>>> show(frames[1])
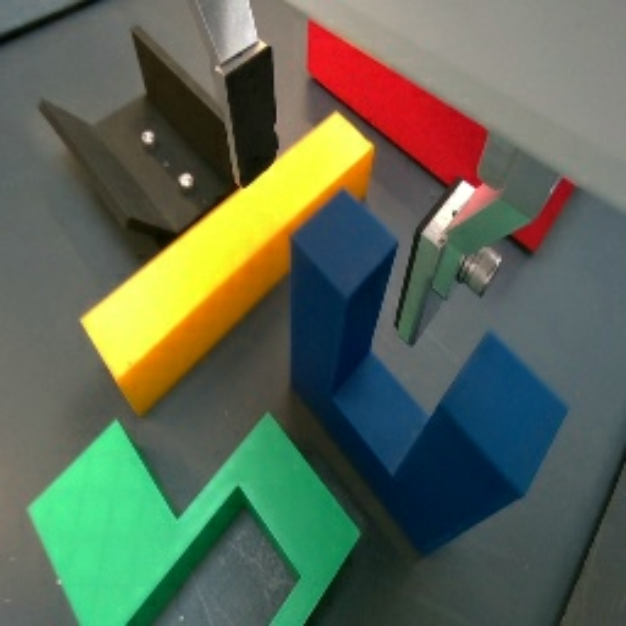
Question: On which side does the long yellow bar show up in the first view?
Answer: Left.

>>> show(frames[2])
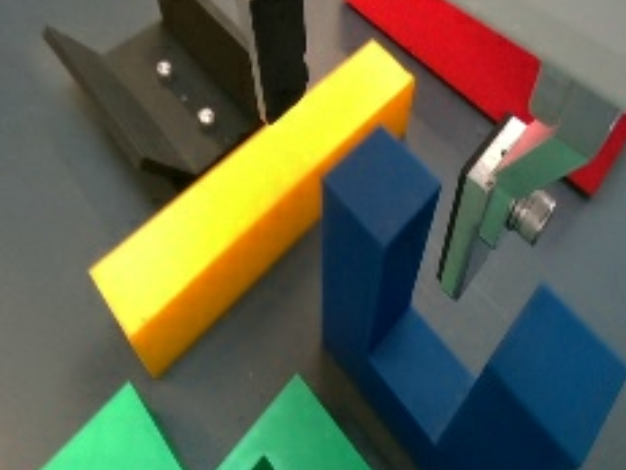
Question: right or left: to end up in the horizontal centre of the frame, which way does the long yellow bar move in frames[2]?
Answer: Right.

